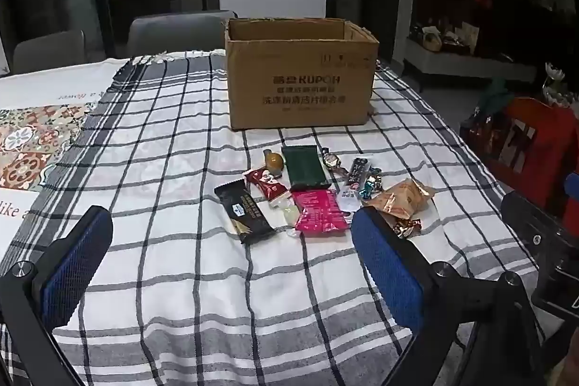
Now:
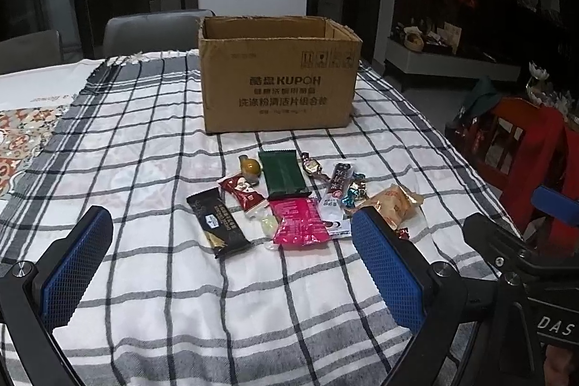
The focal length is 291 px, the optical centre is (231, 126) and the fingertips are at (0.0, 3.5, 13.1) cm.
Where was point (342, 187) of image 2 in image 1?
[359, 180]
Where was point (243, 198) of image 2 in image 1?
[267, 189]
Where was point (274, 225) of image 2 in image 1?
[295, 214]
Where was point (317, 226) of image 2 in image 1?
[336, 215]
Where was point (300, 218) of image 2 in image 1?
[320, 208]
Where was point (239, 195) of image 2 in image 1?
[263, 186]
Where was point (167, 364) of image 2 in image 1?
[194, 342]
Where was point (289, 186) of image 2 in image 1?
[310, 178]
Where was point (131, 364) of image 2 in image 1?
[161, 340]
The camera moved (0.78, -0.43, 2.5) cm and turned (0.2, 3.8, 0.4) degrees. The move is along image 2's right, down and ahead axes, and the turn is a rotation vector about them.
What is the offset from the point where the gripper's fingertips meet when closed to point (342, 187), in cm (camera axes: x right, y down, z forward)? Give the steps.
Match in image 1: (359, 180)
Lens distortion: too large to triangulate
Estimated depth: about 31.9 cm
Right of the camera: about 13.0 cm
Down from the camera: about 7.3 cm
Offset = (right, down, depth) - fingertips = (13.0, 7.3, 31.9) - (0.0, 3.5, 13.1) = (13.0, 3.8, 18.8) cm
Between the fingers? no
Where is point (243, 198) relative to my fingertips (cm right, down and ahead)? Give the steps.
Match in image 1: (267, 189)
Lens distortion: small
With the camera's turn undone = (267, 189) rotated by (-0.2, -3.8, -0.4) degrees = (248, 189)
Parallax in y = 189 - 198 = -9 px, too small to triangulate
Estimated depth: about 31.4 cm
Right of the camera: about 1.3 cm
Down from the camera: about 8.0 cm
Offset = (right, down, depth) - fingertips = (1.3, 8.0, 31.4) - (0.0, 3.5, 13.1) = (1.3, 4.5, 18.3) cm
Between the fingers? no
